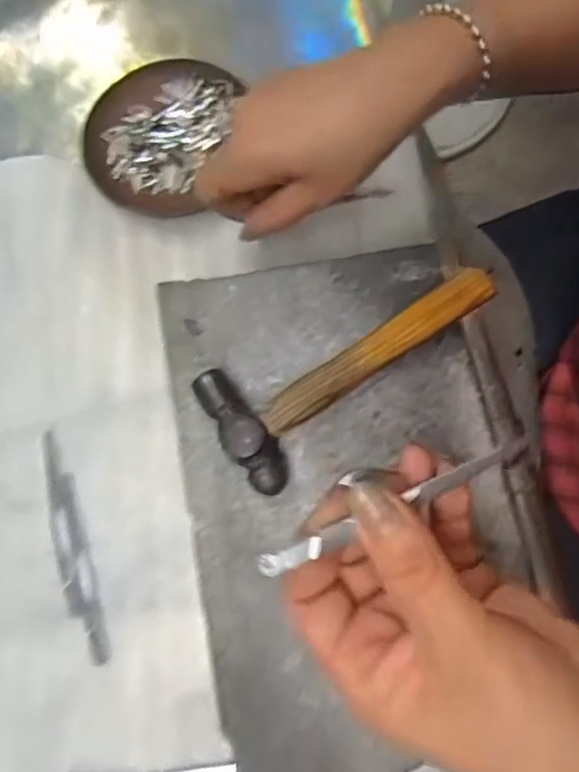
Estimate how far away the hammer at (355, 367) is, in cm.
29.3
